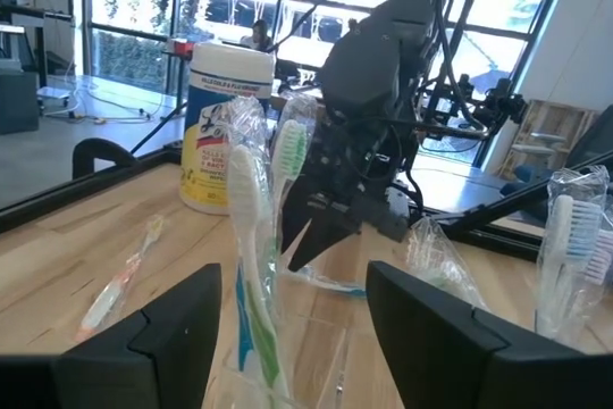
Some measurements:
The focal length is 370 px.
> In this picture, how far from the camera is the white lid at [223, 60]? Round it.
It's about 43 centimeters away.
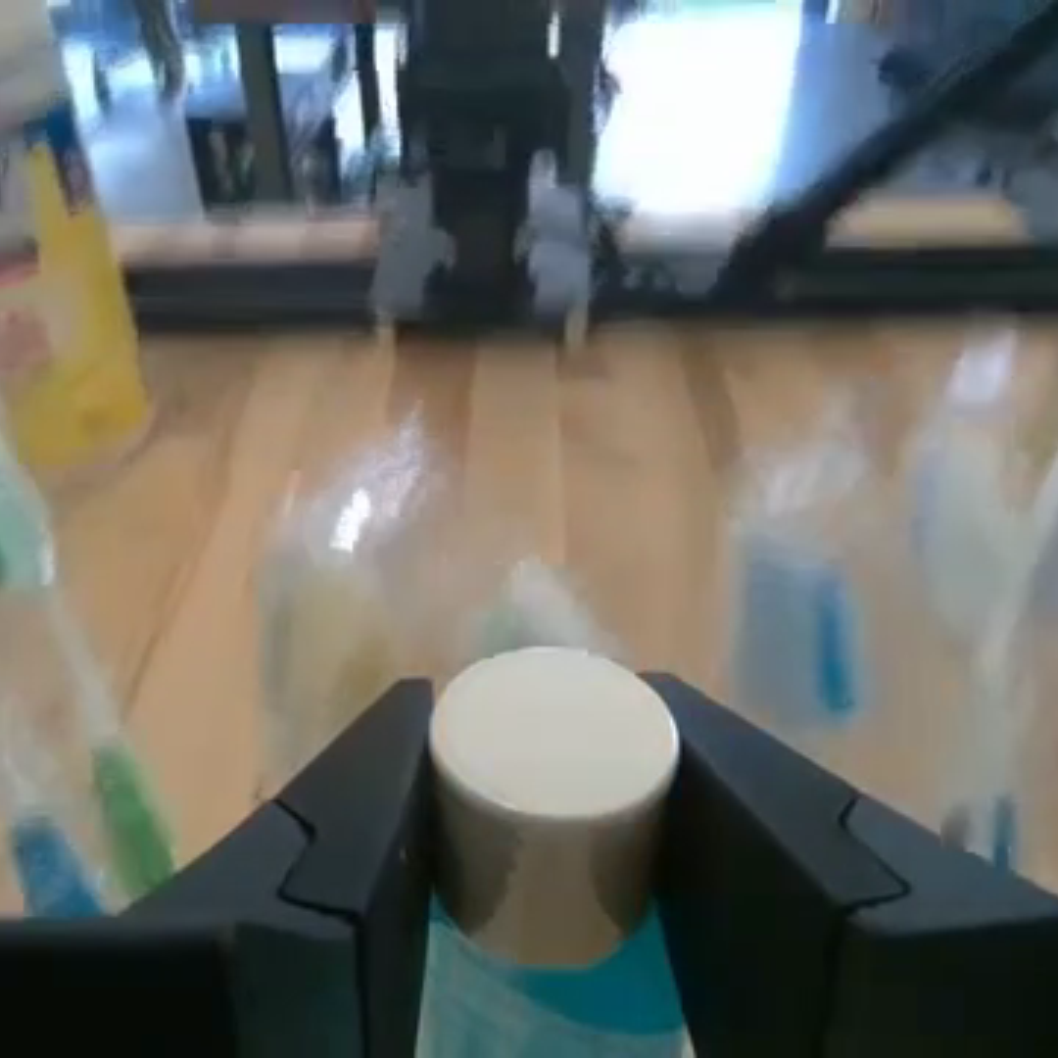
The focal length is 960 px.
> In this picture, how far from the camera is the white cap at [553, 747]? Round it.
It's about 9 centimeters away.
